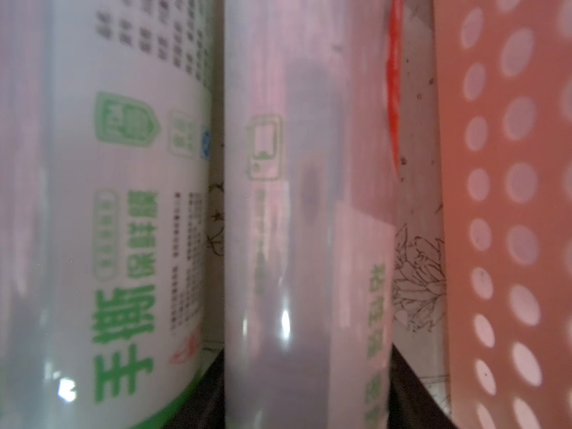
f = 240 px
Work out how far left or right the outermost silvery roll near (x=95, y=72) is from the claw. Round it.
Probably 4 cm left.
